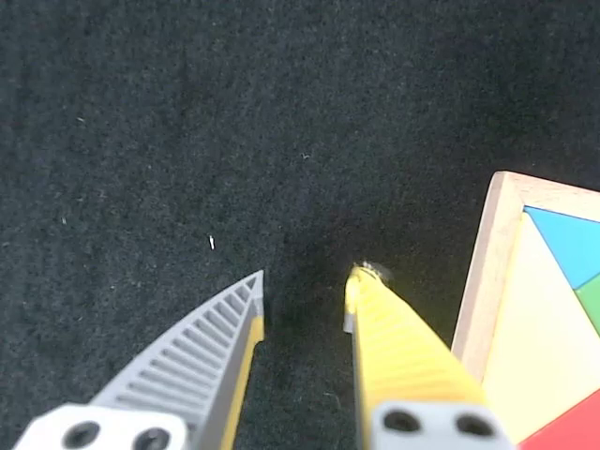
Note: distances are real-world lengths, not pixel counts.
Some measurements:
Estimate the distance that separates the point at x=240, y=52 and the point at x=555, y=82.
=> 108 mm or so.
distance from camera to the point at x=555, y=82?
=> Approximately 147 mm.
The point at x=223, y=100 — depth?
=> 141 mm or so.
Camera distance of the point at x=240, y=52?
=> 141 mm or so.
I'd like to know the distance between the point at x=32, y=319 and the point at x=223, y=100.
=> It's about 95 mm.
